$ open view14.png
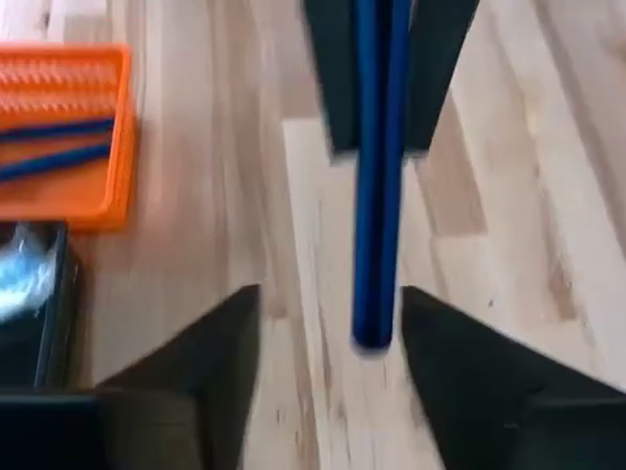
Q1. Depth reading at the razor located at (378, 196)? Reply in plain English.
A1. About 8.8 centimetres from the camera.

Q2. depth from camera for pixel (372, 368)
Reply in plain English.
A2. Close to 25.9 centimetres.

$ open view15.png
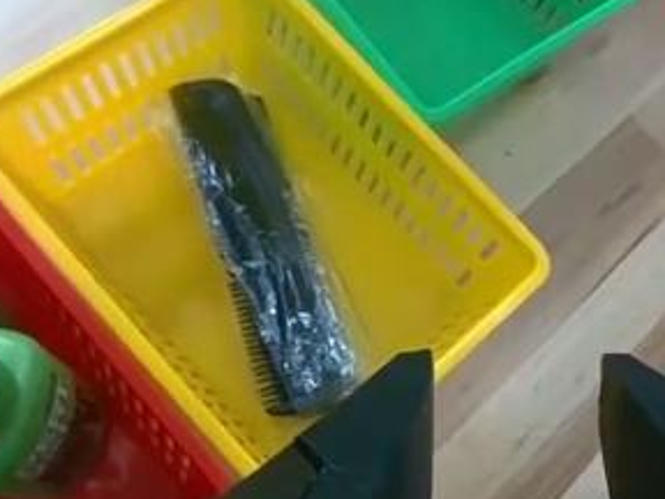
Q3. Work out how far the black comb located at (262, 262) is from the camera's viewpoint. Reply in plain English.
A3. 27.1 centimetres from the camera.

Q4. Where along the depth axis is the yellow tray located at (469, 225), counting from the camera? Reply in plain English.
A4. It's roughly 25.5 centimetres from the lens.

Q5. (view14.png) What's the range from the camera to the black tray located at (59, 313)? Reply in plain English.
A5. The camera is 22.0 centimetres from the black tray located at (59, 313).

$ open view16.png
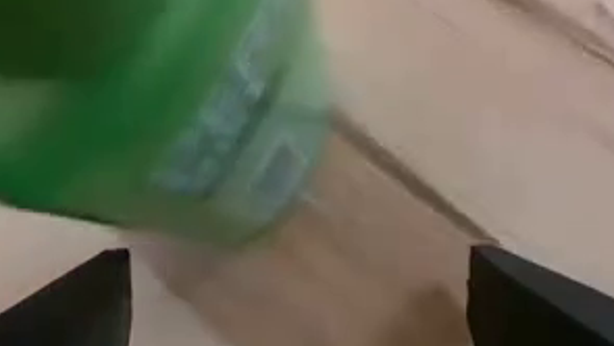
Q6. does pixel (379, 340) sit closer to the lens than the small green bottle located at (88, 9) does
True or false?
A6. False.

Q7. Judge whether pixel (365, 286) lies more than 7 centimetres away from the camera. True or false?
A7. True.

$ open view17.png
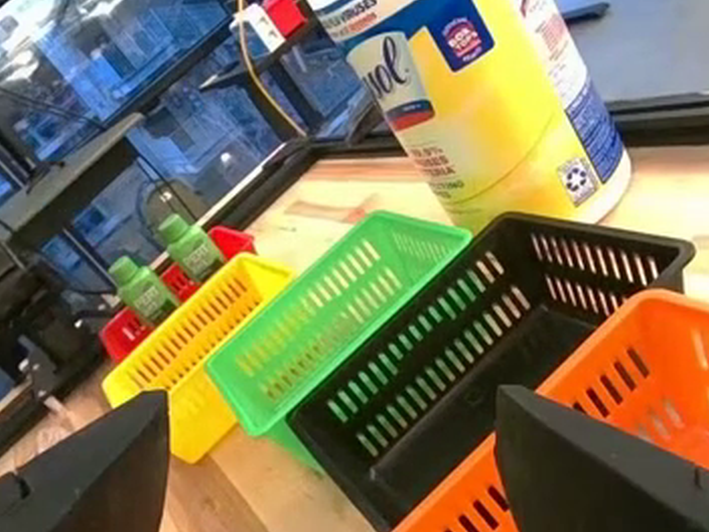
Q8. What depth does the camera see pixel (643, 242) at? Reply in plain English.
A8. I'd estimate 27.1 centimetres.

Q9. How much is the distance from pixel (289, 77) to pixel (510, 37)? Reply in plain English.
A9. Somewhere around 260.4 centimetres.

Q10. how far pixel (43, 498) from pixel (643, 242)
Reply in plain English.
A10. They're about 25.6 centimetres apart.

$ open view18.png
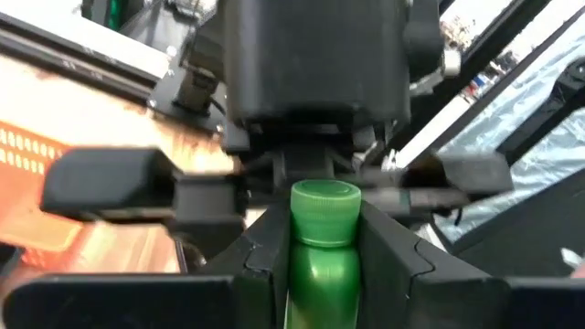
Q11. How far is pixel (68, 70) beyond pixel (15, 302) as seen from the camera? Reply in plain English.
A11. Close to 40.5 centimetres.

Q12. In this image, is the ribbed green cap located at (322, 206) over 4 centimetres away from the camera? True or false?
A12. True.

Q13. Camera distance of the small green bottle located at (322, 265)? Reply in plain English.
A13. About 8.4 centimetres from the camera.

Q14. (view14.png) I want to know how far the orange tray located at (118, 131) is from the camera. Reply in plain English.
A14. 24.2 centimetres, roughly.

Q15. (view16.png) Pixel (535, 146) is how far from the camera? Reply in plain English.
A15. Approximately 13.0 centimetres.

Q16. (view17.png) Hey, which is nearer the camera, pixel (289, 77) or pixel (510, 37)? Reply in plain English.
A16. I'd say pixel (510, 37).

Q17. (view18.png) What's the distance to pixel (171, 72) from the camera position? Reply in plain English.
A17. It's 51.0 centimetres away.

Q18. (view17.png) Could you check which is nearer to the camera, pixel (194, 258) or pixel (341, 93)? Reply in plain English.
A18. Pixel (194, 258) is nearer the lens.

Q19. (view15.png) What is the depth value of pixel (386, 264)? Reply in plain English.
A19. That's 28.8 centimetres.

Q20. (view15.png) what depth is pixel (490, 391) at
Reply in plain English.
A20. Roughly 27.6 centimetres from the viewpoint.

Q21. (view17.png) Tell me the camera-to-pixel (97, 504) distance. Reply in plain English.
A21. Roughly 6.9 centimetres.

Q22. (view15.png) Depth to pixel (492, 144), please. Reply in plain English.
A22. Estimated at 31.4 centimetres.

